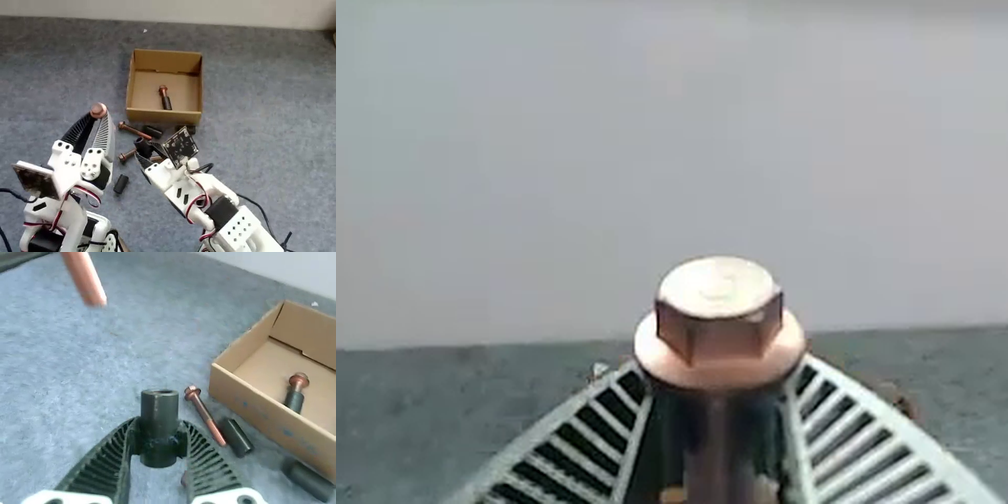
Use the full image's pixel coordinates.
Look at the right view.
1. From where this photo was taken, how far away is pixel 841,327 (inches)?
23.4 in.
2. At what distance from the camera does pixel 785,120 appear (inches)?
20.7 in.
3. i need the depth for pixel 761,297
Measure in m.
0.120 m.
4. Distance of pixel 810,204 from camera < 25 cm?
No.
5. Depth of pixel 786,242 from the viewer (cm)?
56.0 cm.
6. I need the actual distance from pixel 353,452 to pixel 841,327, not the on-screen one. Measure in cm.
30.1 cm.
